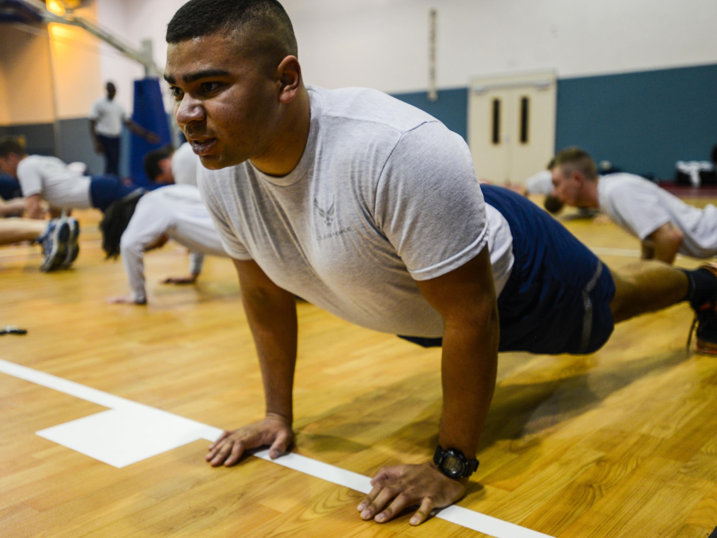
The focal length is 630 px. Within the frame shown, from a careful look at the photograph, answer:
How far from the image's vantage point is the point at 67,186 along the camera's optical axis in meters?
5.32

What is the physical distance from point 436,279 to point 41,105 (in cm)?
954

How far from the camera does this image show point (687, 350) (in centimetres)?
222

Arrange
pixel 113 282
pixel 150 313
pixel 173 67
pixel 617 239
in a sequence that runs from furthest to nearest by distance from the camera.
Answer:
1. pixel 617 239
2. pixel 113 282
3. pixel 150 313
4. pixel 173 67

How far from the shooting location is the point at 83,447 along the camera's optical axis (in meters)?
1.49

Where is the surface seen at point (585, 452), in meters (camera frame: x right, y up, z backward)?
(0.51, -0.41, -1.43)

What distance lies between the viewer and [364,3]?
10455mm

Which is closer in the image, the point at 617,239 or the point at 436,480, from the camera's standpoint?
the point at 436,480

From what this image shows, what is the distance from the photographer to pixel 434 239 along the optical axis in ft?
3.49

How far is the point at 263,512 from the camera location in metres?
1.18

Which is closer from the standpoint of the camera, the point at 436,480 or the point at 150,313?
the point at 436,480

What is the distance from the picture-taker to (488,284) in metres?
1.14

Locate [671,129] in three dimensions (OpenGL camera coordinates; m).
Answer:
(4.20, 1.87, -8.57)

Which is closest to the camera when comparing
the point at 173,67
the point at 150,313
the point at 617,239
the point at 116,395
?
the point at 173,67

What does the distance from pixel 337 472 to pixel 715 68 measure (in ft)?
28.5

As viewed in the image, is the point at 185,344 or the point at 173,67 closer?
the point at 173,67

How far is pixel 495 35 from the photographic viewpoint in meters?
9.55

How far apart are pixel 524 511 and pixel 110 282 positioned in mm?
3243

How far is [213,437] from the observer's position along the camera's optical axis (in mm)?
1544

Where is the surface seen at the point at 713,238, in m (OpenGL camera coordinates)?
(1.73, 0.15, -3.12)

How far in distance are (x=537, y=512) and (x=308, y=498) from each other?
1.41ft

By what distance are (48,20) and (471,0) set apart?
5.91 m

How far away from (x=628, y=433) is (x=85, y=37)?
1124cm
